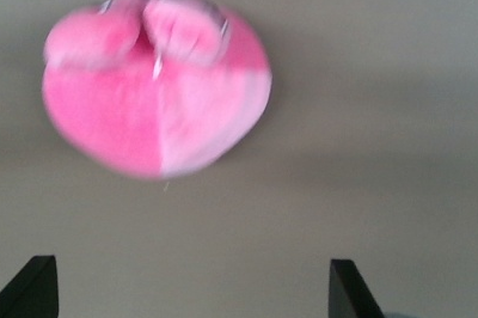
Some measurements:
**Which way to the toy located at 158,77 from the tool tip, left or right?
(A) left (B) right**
A

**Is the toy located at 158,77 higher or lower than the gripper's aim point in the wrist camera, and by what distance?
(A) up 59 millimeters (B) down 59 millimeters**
A

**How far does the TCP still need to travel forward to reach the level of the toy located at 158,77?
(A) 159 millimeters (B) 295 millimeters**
A

